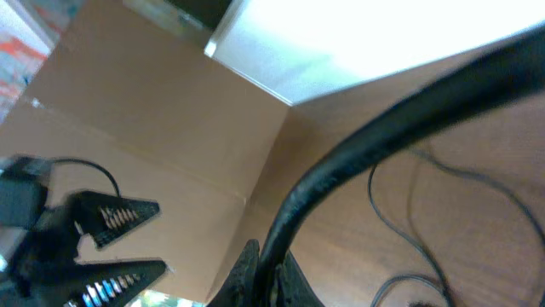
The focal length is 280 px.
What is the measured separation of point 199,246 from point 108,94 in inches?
22.28

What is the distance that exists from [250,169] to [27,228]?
823mm

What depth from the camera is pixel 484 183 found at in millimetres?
383

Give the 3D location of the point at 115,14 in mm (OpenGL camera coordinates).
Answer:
(-473, 423, -837)

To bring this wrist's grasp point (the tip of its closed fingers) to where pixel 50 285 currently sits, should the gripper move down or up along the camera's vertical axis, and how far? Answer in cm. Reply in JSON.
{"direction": "down", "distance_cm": 5.1}

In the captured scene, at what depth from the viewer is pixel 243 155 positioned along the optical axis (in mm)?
1019

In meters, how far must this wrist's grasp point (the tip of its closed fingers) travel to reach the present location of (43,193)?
0.208

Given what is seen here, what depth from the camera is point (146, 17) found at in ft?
2.888

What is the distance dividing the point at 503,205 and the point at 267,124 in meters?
0.791

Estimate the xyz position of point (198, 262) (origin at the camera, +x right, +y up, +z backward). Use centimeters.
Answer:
(-24.5, -37.5, -94.5)

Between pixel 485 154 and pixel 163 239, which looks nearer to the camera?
pixel 485 154

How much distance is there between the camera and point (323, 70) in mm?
793

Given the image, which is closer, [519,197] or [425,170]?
[519,197]

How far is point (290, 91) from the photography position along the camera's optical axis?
102.0 cm

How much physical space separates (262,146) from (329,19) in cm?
54.9

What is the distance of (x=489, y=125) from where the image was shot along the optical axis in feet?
1.357

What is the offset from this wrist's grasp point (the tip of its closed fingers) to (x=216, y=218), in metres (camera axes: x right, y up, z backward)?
(-0.188, -0.198, -0.881)

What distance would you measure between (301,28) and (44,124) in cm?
74.3

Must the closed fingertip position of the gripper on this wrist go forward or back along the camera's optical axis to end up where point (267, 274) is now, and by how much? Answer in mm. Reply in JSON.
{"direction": "back", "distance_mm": 22}

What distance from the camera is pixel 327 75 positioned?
2.650ft

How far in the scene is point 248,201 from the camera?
3.373 feet

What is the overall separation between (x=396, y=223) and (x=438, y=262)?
0.093 metres

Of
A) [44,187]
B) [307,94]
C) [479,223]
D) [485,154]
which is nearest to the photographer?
[44,187]

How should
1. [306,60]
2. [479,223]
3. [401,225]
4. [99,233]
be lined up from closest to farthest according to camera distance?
[99,233] < [479,223] < [401,225] < [306,60]

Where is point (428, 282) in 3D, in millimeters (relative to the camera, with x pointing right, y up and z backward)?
(222, -182, -384)

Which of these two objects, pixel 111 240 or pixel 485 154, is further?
pixel 485 154

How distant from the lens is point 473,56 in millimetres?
491
